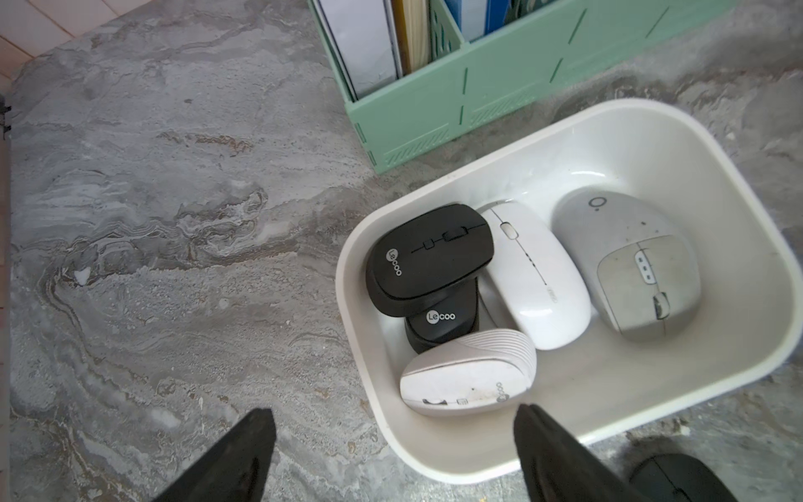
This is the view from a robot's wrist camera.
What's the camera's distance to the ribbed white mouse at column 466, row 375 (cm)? 18.1
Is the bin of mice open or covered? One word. Open
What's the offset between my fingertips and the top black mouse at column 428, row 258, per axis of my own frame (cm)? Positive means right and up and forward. (2.3, 0.1, 10.7)
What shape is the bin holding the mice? It is a rectangle with rounded corners.
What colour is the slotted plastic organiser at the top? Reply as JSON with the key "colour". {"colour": "green"}
